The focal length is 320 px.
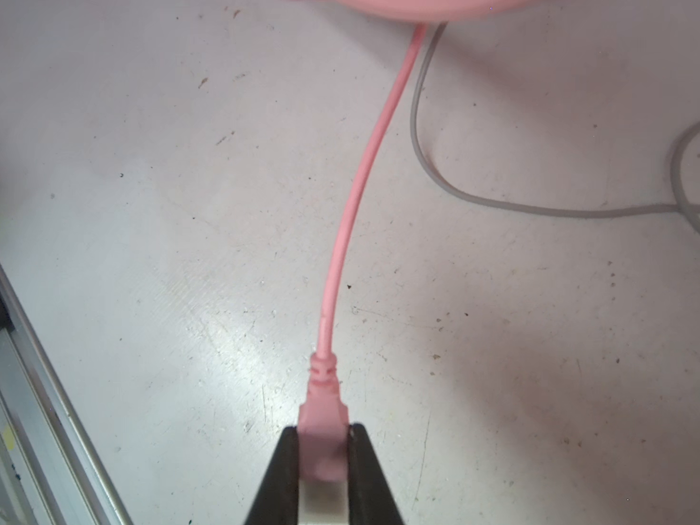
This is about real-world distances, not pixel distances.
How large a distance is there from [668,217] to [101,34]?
466 millimetres

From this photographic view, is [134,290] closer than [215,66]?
Yes

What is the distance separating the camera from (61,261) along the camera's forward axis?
25.2cm

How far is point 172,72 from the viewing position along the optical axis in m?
0.267

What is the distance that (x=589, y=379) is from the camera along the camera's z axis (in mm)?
186

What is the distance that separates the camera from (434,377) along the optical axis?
0.197m

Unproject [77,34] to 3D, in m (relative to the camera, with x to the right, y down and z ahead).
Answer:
(-0.270, -0.211, 0.294)

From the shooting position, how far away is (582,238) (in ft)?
0.651

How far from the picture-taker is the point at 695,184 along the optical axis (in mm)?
195

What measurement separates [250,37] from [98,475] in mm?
337

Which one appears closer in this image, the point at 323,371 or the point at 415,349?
the point at 323,371

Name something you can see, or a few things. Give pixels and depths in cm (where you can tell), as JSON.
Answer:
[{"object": "pink plug", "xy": [323, 401], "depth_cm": 8.8}, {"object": "pink cable", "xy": [359, 183]}]

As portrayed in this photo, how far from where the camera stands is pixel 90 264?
0.247m

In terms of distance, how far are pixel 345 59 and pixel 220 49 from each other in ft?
0.364

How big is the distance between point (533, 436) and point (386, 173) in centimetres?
16.9

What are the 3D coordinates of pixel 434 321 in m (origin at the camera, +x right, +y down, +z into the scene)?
(0.051, 0.034, 0.202)

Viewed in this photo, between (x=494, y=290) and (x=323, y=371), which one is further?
(x=494, y=290)

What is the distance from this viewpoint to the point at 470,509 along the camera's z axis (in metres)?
0.183
